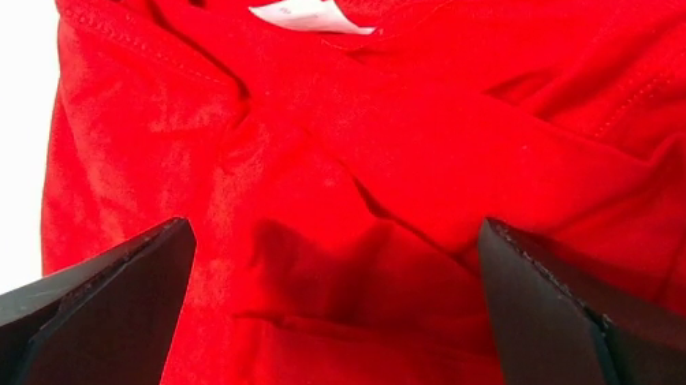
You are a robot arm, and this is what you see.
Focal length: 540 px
Which side of the image has the red t-shirt near x=571, y=75 in it, right or left?
right

Which side of the photo is the red t-shirt near x=571, y=75 not on, left or right?
left

